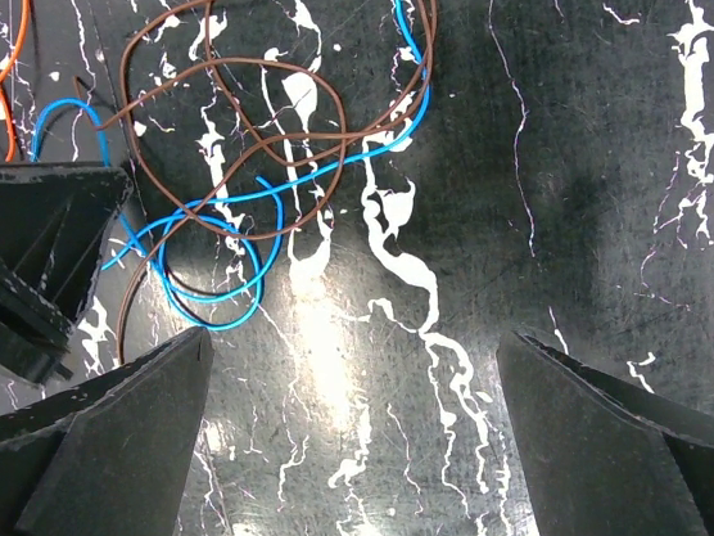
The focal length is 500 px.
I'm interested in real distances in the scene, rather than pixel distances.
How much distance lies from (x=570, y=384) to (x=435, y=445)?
14.5 centimetres

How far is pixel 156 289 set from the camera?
0.25 metres

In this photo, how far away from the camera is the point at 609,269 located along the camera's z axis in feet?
0.65

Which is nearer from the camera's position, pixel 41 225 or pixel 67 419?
pixel 67 419

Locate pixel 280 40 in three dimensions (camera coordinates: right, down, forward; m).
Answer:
(-0.031, -0.093, 0.207)

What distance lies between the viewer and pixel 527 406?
0.409 ft

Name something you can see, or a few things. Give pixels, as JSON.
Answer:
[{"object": "blue cable", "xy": [212, 321]}]

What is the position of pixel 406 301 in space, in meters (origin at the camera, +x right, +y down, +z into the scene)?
(0.021, 0.015, 0.219)

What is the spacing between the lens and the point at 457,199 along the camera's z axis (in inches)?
8.07

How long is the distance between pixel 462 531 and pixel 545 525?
144 mm

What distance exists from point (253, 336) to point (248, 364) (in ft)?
0.05

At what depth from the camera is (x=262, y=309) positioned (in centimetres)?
23.7

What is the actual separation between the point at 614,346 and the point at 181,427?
169mm

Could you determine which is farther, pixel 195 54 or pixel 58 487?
pixel 195 54

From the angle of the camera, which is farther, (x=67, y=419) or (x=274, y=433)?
(x=274, y=433)

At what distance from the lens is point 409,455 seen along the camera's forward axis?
236 millimetres

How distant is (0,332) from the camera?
0.495 feet

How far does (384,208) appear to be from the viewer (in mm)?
213
